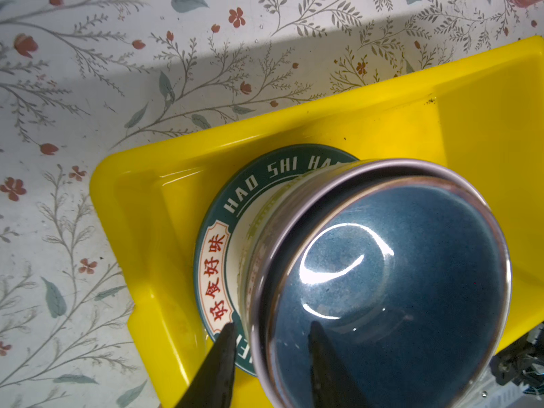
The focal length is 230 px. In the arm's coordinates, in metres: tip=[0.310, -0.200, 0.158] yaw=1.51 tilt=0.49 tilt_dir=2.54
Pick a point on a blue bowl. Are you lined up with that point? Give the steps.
Blue bowl: pixel (385, 282)
Spot straight below the gripper: (262, 322)
Error right in the picture ≈ 0.107 m
Error up in the picture ≈ -0.010 m (as if seen from straight overhead; perspective puts the point's pixel above the landing spot)
Picture right, in the arm's axes = (cos(yaw), sin(yaw)) = (cos(1.51), sin(1.51)) = (0.061, 0.998)
Picture up, in the arm's axes = (-sin(yaw), cos(yaw)) = (-0.998, 0.061)
Move = error right × picture right + error up × picture up = 0.107 × (0.061, 0.998) + (-0.010) × (-0.998, 0.061) = (0.017, 0.106) m
Target = tip + move = (0.310, -0.200) + (0.017, 0.106) = (0.327, -0.094) m
Distance to move = √(0.017² + 0.106²) = 0.107 m
Lined up (within 0.02 m)? 0.107 ≥ 0.02, so no
